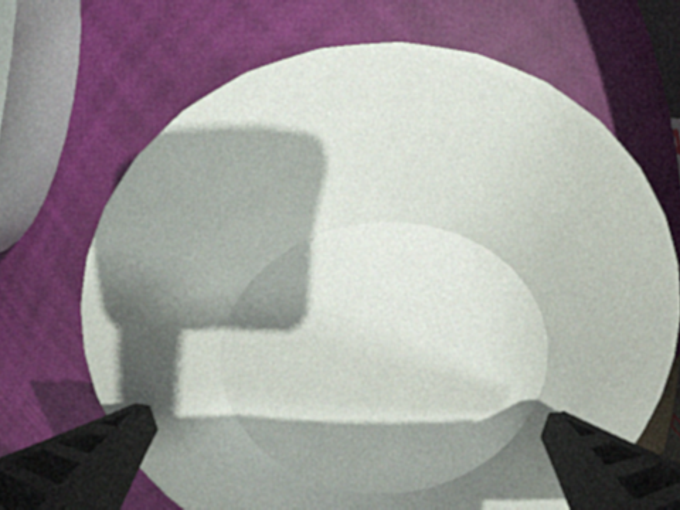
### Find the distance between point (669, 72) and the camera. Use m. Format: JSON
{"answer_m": 0.060}

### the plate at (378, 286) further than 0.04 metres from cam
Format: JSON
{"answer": true}

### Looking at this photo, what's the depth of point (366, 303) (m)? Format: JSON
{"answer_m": 0.083}

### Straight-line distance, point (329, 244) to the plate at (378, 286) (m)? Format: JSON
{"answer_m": 0.014}

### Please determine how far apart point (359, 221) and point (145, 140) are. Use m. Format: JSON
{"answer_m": 0.054}

